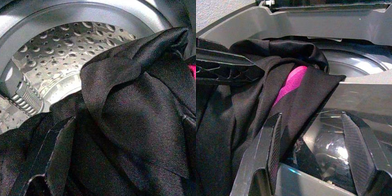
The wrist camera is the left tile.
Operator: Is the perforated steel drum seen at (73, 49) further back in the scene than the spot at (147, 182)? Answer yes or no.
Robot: Yes
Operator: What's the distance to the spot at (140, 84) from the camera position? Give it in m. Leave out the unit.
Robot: 0.109
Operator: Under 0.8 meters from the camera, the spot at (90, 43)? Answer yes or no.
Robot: Yes
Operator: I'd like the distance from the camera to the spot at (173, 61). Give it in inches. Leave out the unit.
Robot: 4.7
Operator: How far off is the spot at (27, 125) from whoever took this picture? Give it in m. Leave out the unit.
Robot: 0.129
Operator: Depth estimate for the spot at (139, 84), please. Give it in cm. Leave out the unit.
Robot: 10.9
